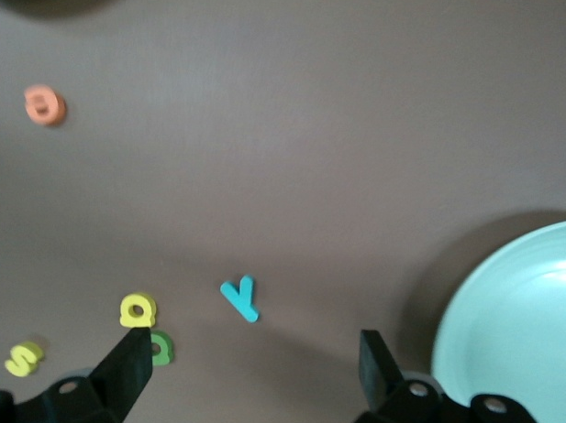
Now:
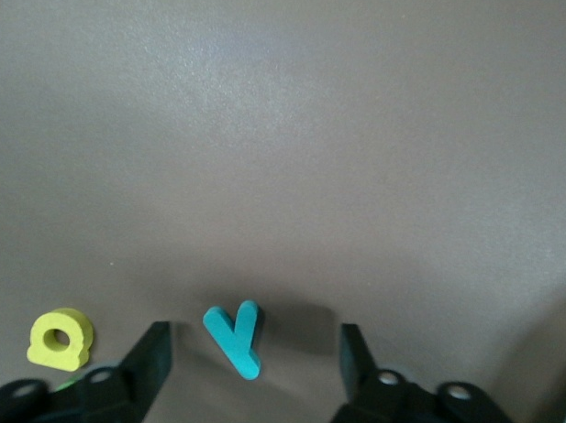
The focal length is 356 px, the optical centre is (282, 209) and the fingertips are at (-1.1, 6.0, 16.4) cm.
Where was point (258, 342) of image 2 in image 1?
[255, 299]
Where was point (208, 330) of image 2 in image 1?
[223, 294]
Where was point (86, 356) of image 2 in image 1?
[153, 320]
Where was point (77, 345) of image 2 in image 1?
[148, 313]
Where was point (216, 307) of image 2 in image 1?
[227, 281]
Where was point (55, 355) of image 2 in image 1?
[136, 320]
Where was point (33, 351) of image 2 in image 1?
[123, 319]
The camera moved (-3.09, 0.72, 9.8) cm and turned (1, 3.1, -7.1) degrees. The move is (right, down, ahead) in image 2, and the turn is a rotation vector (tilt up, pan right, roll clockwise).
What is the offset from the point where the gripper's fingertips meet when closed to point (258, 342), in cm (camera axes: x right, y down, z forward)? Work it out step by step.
Match in image 1: (255, 299)
Lens distortion: small
With the camera's turn undone = (255, 299) rotated by (-1, -3.1, 7.1) degrees = (224, 301)
Disparity in y = 301 - 342 = -41 px
Pixels from centre = 301 - 209 = 92 px
Depth = (focal length * move down - pixels from centre * move ahead) / disparity = (356 * 0.72 - 92 * 9.8) / (-41) = (256.32 - 901.6) / (-41) = -645.28 / (-41) = 15.7 cm
Right of the camera = (x - centre x) * depth / focal length = (258 - 282) * 15.7 / 356 = -1.1 cm
Down from the camera = (y - centre y) * depth / focal length = (342 - 209) * 15.7 / 356 = 5.9 cm
From the fingertips = (right, down, depth) - fingertips = (-1.1, 5.9, 15.7) - (-1.1, 6.0, 16.4) = (0.0, -0.1, -0.7) cm
Is that point where the fingertips would close? yes
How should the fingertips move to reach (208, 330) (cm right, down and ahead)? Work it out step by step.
Match in image 1: (223, 294)
Lens distortion: small
With the camera's turn undone = (223, 294) rotated by (-1, -3.1, 7.1) degrees = (192, 292)
Disparity in y = 292 - 330 = -38 px
Pixels from centre = 292 - 209 = 83 px
Depth = (focal length * move down - pixels from centre * move ahead) / disparity = (356 * 0.72 - 83 * 9.8) / (-38) = (256.32 - 813.4) / (-38) = -557.08 / (-38) = 14.7 cm
Right of the camera = (x - centre x) * depth / focal length = (208 - 282) * 14.7 / 356 = -3.1 cm
Down from the camera = (y - centre y) * depth / focal length = (330 - 209) * 14.7 / 356 = 5.0 cm
From the fingertips = (right, down, depth) - fingertips = (-3.1, 5.0, 14.7) - (-1.1, 6.0, 16.4) = (-2.0, -1.0, -1.7) cm
Is that point where the fingertips would close? maybe
